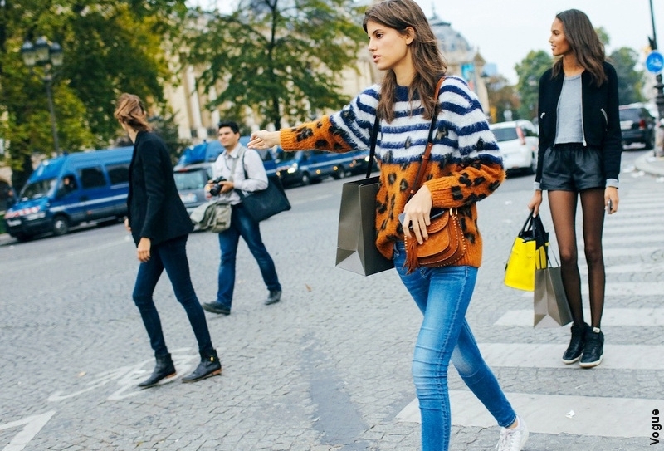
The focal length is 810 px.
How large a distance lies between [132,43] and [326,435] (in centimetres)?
3173

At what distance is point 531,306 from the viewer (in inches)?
253

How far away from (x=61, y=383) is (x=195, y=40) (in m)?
35.5

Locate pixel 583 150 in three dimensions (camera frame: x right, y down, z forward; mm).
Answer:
(1381, -410, 4465)

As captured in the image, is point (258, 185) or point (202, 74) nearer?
point (258, 185)

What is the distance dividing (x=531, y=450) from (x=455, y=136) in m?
1.45

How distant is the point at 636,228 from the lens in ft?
32.6

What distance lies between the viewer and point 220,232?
25.3 feet

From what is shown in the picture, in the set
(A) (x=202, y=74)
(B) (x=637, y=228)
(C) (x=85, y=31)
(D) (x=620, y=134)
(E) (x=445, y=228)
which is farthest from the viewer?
(A) (x=202, y=74)

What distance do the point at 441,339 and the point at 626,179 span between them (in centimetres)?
1615

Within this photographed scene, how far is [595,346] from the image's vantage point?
4.58 meters

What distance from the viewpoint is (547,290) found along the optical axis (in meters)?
4.49

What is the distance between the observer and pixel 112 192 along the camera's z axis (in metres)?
27.2

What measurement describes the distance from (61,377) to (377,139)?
383 centimetres

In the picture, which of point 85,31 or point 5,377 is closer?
point 5,377

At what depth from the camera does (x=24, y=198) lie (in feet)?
84.7

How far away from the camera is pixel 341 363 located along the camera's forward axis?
5.35m

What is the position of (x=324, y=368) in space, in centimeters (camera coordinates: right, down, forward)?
(-5, 92, 527)

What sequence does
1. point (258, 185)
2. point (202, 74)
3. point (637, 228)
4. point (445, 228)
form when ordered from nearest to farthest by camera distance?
1. point (445, 228)
2. point (258, 185)
3. point (637, 228)
4. point (202, 74)

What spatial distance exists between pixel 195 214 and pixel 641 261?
13.9 ft

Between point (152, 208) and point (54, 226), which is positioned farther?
point (54, 226)

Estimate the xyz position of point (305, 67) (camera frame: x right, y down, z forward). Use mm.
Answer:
(-1336, -8061, 41625)

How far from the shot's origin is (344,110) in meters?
3.29
